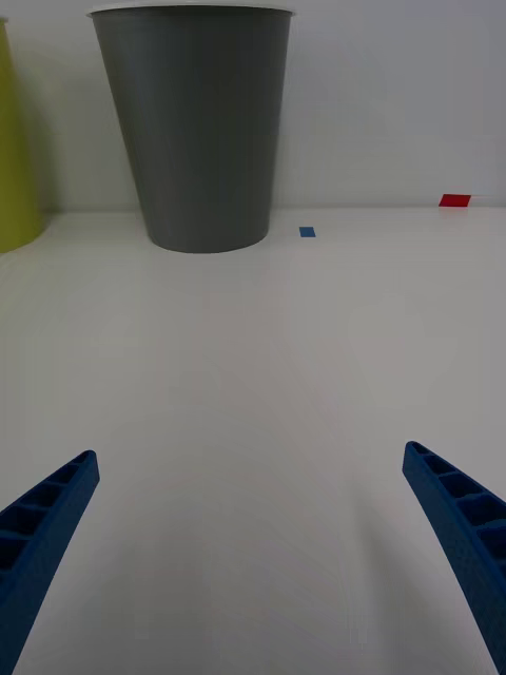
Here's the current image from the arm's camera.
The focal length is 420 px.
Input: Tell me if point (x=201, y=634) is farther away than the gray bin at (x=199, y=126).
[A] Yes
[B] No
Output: [B]
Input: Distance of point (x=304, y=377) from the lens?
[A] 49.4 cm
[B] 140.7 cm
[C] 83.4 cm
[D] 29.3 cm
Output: [D]
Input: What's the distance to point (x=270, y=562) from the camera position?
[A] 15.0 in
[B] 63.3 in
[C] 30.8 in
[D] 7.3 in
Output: [D]
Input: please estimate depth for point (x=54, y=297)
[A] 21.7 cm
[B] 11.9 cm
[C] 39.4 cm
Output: [C]
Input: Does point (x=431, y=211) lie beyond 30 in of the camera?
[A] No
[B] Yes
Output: [A]
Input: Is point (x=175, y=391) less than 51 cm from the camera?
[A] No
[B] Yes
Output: [B]
